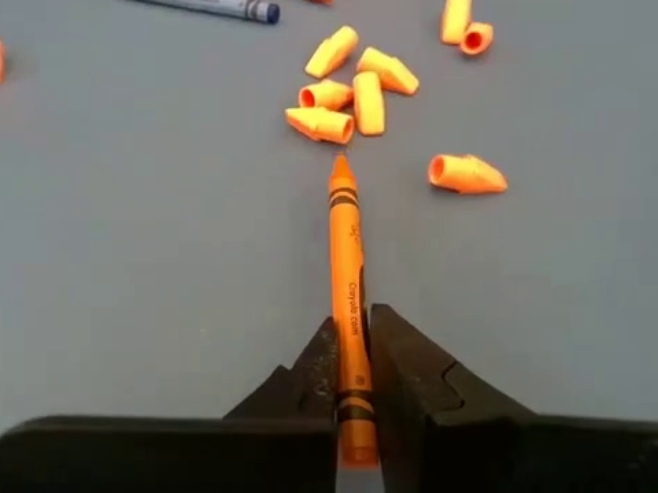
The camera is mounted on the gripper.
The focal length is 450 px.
The spot at <162, 232> lies at roughly 131 mm from the camera.
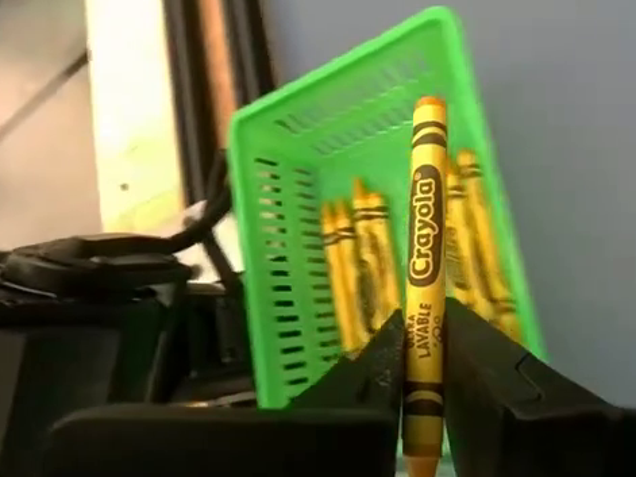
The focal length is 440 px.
The spot at <293, 283> lies at roughly 213 mm from the camera.
